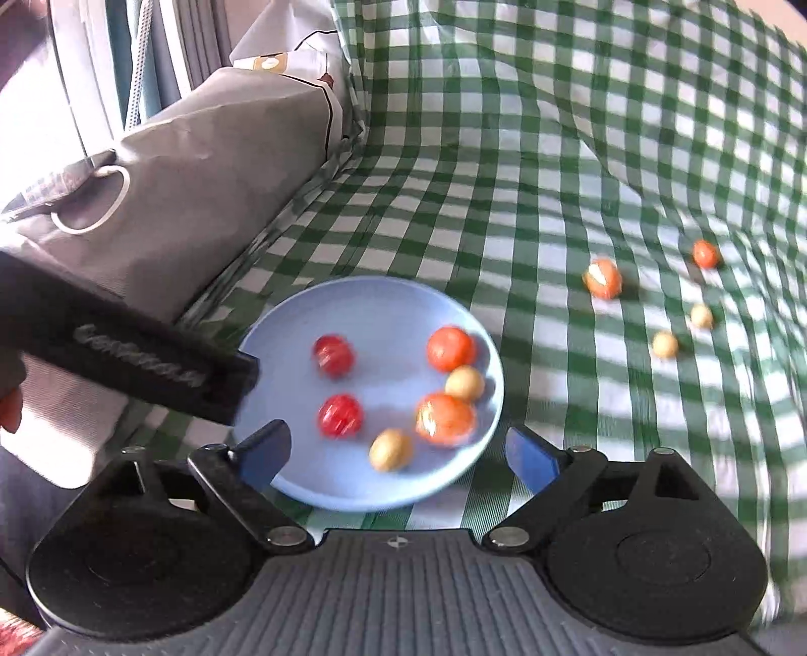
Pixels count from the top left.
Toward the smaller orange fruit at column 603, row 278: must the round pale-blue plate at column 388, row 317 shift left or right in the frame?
Right.

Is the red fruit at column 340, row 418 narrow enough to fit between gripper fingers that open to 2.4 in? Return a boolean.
True

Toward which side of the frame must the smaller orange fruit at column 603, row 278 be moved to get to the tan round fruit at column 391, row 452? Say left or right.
Left.

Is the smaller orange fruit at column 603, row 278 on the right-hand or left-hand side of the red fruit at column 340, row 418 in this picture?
Right.

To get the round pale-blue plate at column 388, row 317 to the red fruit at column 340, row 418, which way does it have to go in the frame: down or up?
Down.

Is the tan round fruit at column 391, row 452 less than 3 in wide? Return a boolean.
True

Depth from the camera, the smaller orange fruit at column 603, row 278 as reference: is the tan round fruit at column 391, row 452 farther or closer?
Closer.

